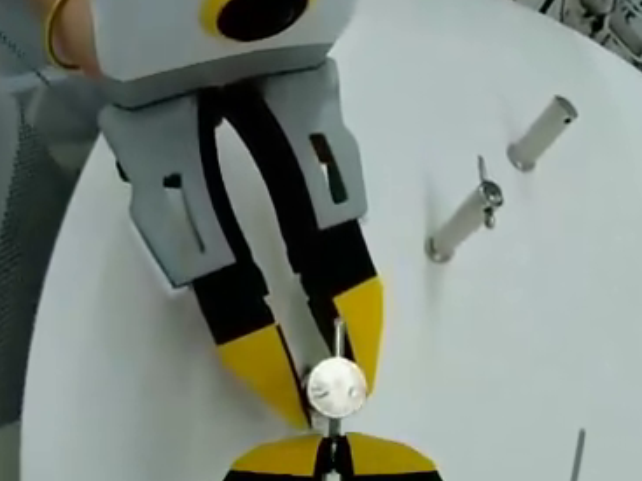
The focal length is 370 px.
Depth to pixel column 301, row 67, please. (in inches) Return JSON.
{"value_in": 4.7}
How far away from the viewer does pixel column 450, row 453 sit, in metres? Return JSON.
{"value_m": 0.158}
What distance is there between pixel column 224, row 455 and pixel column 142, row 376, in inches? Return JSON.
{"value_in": 2.2}
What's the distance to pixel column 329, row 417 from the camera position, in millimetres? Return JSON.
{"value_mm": 106}
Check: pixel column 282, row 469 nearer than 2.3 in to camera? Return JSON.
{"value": false}
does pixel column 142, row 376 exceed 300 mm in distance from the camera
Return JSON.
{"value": false}
